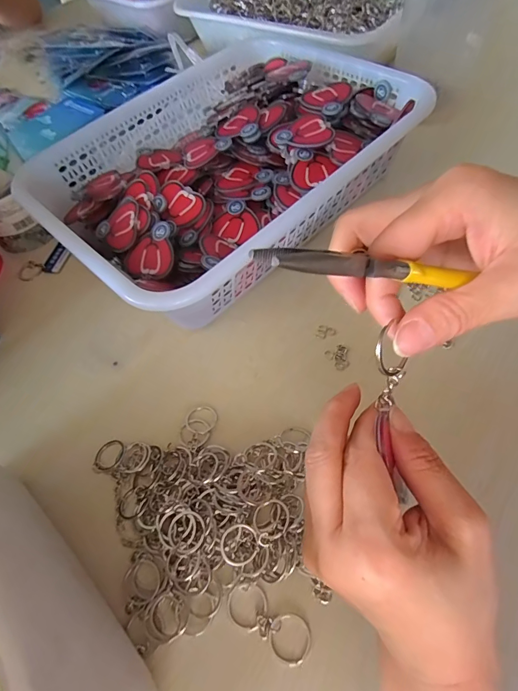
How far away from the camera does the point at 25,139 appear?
483mm

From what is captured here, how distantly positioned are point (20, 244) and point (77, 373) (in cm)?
18.9

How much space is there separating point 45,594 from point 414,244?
210 mm

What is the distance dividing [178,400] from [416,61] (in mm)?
523

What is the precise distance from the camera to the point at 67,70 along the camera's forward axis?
23.02 inches

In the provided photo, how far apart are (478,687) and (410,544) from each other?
6.8 cm

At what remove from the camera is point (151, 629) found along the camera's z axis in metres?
0.23

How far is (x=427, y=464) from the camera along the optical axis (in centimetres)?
17.1

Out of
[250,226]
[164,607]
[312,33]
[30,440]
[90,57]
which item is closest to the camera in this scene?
[164,607]

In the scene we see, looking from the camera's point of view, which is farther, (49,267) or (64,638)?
(49,267)

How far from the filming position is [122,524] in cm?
27.2

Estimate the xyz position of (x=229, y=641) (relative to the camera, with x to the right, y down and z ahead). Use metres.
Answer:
(-0.017, 0.175, 0.231)

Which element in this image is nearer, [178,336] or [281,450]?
[281,450]

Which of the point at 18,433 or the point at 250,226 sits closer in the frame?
the point at 18,433

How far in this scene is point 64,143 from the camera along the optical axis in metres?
0.40

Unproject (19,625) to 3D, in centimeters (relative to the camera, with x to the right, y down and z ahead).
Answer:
(-8.2, 9.6, 13.5)

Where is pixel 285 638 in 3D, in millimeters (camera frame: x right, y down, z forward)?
(15, 172, 229)

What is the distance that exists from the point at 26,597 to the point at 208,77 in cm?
52.6

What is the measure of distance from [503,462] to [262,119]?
386 mm

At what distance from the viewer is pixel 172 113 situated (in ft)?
1.48

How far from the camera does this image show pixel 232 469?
274 millimetres

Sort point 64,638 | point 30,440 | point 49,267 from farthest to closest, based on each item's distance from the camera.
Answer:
point 49,267, point 30,440, point 64,638

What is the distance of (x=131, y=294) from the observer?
0.915 feet
